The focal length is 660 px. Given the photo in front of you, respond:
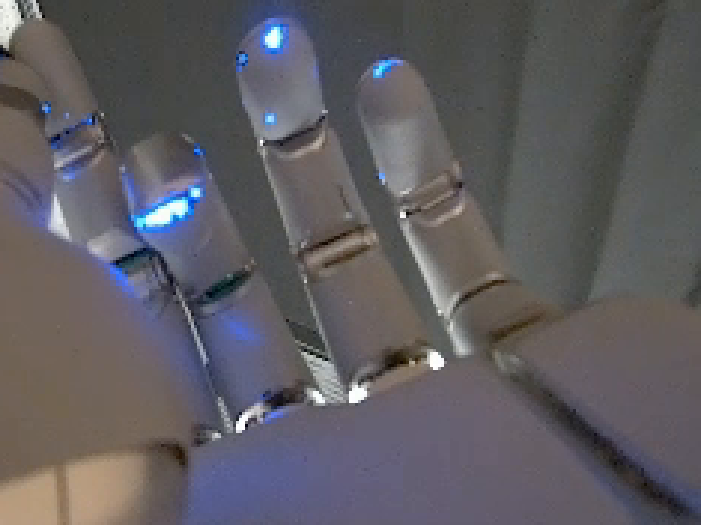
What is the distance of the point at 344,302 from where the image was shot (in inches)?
5.18

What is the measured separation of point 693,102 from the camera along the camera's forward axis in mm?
563

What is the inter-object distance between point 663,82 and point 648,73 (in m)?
0.012

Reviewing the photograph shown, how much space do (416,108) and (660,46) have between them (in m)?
0.461

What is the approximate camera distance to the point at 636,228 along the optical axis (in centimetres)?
64.1

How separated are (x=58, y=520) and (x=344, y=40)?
628 mm

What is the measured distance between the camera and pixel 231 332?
122 mm

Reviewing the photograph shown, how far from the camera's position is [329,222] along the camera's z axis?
140 millimetres

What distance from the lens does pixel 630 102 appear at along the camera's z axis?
22.78 inches

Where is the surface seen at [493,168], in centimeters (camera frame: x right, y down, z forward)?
(12.4, -8.0, 65.9)

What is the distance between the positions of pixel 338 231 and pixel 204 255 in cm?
2.9

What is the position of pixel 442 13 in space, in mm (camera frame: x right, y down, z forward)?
(71, -193, 590)

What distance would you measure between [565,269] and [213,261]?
1.996ft

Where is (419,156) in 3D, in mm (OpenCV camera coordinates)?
(13, -21, 146)

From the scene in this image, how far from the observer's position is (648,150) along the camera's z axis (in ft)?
1.955

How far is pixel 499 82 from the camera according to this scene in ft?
1.989

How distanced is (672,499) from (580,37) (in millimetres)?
547

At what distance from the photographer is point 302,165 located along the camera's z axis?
143 millimetres
